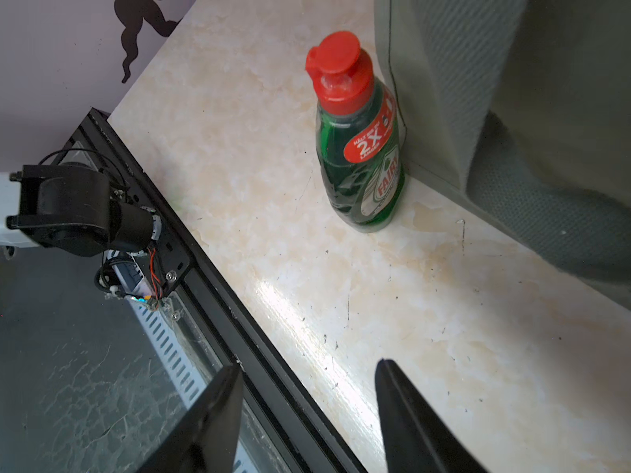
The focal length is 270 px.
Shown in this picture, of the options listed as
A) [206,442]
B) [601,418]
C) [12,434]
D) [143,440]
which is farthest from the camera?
[12,434]

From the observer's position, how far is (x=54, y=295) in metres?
0.44

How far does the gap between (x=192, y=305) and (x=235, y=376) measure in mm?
305

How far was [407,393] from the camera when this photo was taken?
76 mm

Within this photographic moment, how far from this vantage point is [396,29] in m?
0.16

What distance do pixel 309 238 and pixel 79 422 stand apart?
0.42 m

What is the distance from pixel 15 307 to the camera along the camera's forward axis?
1.542 feet

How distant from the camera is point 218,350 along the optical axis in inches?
13.19

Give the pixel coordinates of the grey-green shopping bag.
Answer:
[554,122]

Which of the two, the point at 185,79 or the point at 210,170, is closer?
the point at 210,170

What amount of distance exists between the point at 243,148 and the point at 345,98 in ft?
0.93

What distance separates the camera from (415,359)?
0.888 ft

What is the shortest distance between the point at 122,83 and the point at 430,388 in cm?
71.4

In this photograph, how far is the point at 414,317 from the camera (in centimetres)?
27.7

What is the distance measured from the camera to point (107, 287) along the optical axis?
0.39 metres

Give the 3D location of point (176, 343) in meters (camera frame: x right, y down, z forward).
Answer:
(-0.186, 0.133, 0.354)

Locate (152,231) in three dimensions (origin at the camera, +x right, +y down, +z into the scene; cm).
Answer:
(-23.2, -0.7, 37.0)

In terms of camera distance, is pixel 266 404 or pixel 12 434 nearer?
pixel 266 404
